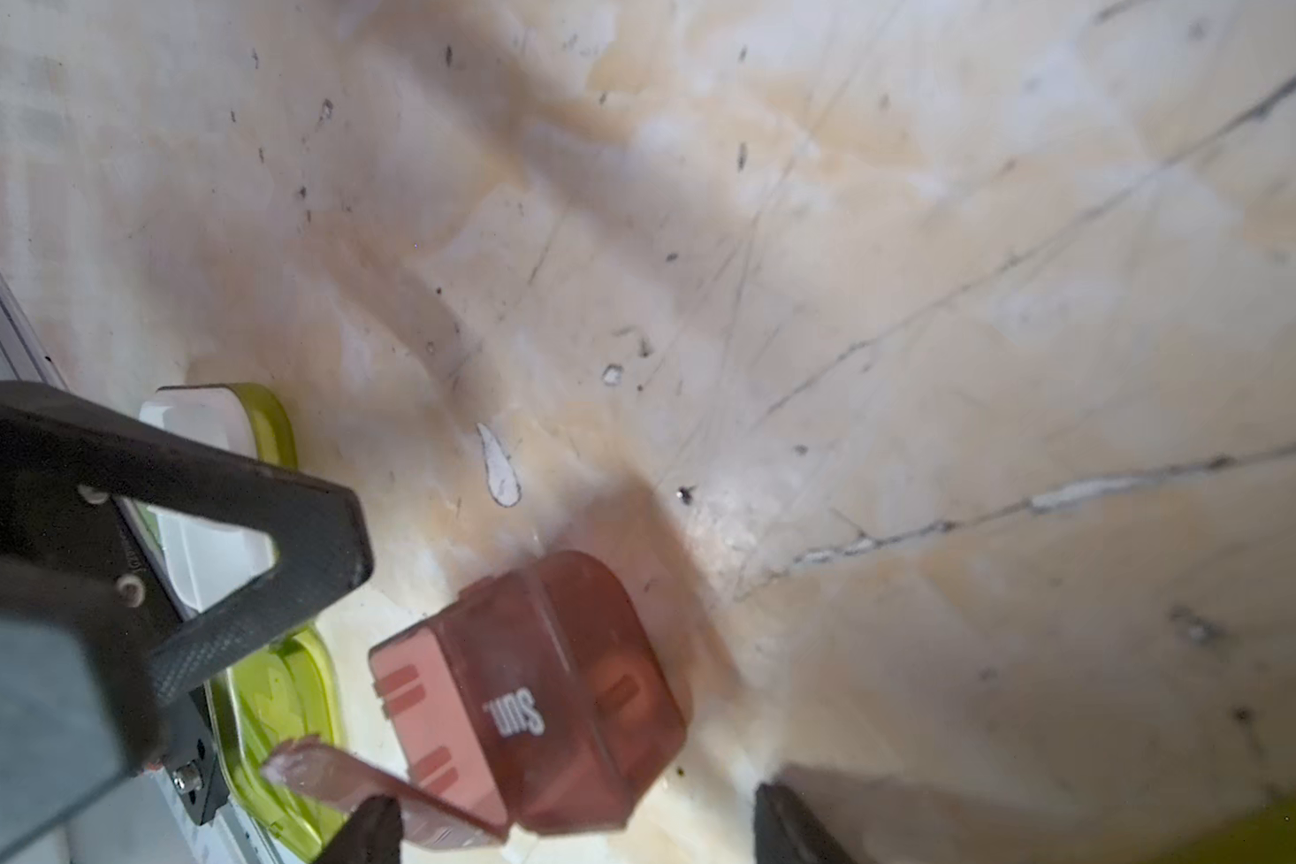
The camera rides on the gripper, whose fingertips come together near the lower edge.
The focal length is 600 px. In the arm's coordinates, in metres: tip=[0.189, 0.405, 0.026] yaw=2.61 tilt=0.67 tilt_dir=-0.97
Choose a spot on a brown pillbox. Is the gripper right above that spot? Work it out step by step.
Brown pillbox: pixel (543, 702)
Where the gripper would land: (574, 845)
Gap right in the picture ≈ -0.004 m
Gap up in the picture ≈ 0.023 m
Picture right, in the arm's axes = (cos(yaw), sin(yaw)) = (cos(2.61), sin(2.61)) = (-0.862, 0.507)
Picture up, in the arm's axes = (-sin(yaw), cos(yaw)) = (-0.507, -0.862)
Move = gap right * picture right + gap up * picture up = -0.004 * (-0.862, 0.507) + 0.023 * (-0.507, -0.862) = (-0.008, -0.022) m
Goal = tip + move = (0.189, 0.405) + (-0.008, -0.022) = (0.181, 0.383) m
Distance to move = sqrt((-0.008)^2 + (-0.022)^2) = 0.023 m
Lined up (within 0.02 m)? 0.023 >= 0.02, so no
